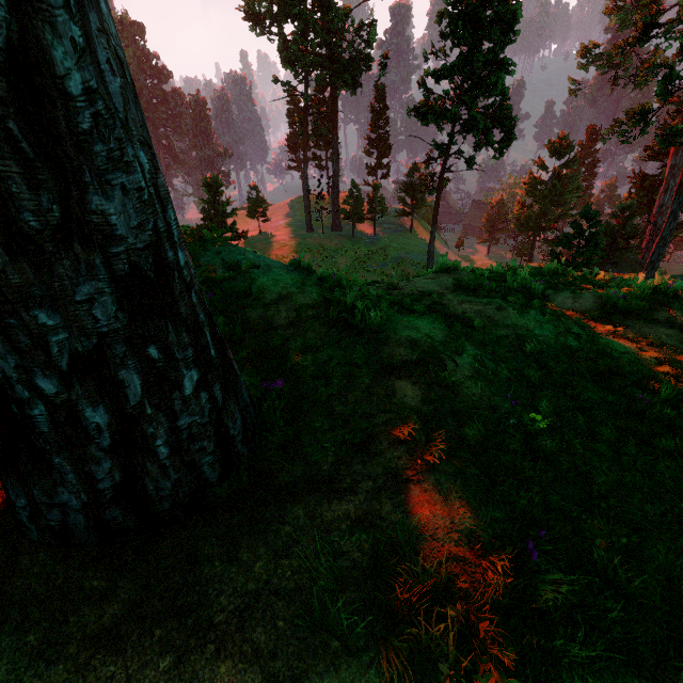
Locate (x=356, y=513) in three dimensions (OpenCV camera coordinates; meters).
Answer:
(0.10, 1.12, 2.21)

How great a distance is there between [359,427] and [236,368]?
107cm

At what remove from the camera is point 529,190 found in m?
43.5

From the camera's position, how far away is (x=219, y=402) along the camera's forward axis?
7.20 feet

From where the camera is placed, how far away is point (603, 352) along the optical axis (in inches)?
167

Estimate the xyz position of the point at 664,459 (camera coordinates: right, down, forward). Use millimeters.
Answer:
(2823, 1031, 2986)

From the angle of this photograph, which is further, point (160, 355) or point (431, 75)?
point (431, 75)

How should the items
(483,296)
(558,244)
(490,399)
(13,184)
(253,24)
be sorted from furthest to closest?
(253,24) > (558,244) > (483,296) > (490,399) > (13,184)

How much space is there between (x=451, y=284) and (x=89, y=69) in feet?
19.2

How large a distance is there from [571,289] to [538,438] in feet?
19.0

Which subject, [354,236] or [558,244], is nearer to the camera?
[558,244]

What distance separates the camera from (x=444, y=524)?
222 centimetres

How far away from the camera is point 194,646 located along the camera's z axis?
1712mm

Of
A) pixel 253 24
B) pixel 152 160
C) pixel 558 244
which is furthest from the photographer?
pixel 253 24

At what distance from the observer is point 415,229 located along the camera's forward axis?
49.9 metres

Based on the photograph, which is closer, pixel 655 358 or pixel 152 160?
pixel 152 160

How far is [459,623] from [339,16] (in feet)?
141

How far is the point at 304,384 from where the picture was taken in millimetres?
3236

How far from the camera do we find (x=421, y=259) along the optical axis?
3844 centimetres

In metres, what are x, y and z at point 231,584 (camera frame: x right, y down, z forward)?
(-0.62, 1.36, 1.92)

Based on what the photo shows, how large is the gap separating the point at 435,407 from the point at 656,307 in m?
5.39

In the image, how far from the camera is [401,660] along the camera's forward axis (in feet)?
5.67

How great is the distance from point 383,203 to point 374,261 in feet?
31.3
